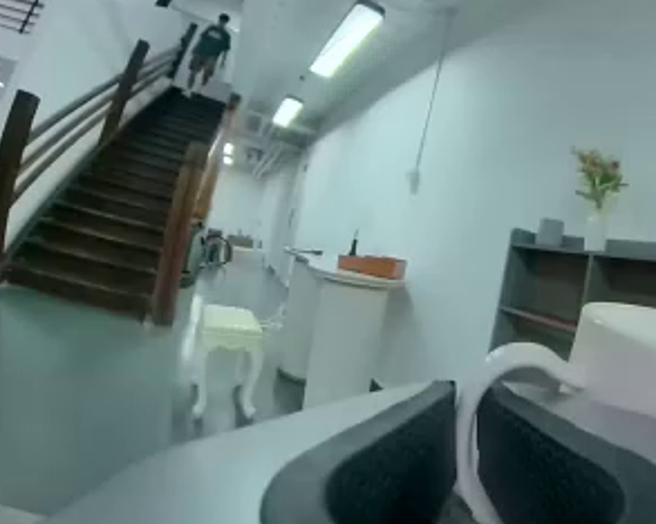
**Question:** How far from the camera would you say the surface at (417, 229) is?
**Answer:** It's 6.1 feet away.

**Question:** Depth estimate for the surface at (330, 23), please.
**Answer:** Approximately 8.6 feet.

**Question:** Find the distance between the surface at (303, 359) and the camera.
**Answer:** Somewhere near 6.8 feet.

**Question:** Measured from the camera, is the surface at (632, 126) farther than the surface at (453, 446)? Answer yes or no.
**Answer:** Yes.

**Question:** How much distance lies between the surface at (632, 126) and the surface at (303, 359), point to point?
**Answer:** roughly 6.6 feet

